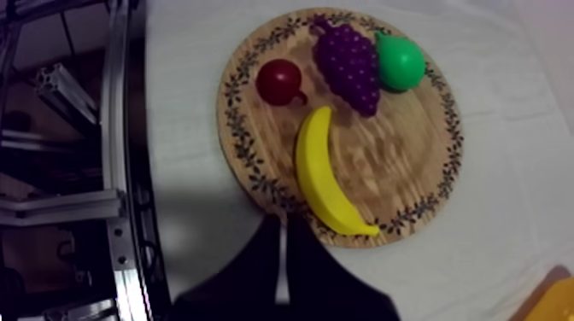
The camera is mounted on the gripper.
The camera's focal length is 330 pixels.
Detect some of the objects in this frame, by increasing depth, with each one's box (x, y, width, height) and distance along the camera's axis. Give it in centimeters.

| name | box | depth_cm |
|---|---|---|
| silver metal frame | [35, 63, 64, 75] | 23.5 |
| silver metal frame | [0, 0, 152, 321] | 28.0 |
| yellow banana | [296, 107, 83, 129] | 30.8 |
| red toy fruit | [256, 59, 52, 47] | 33.3 |
| purple grape bunch | [313, 16, 67, 101] | 34.6 |
| green toy fruit | [376, 31, 49, 59] | 35.6 |
| round wooden board | [217, 8, 246, 240] | 37.1 |

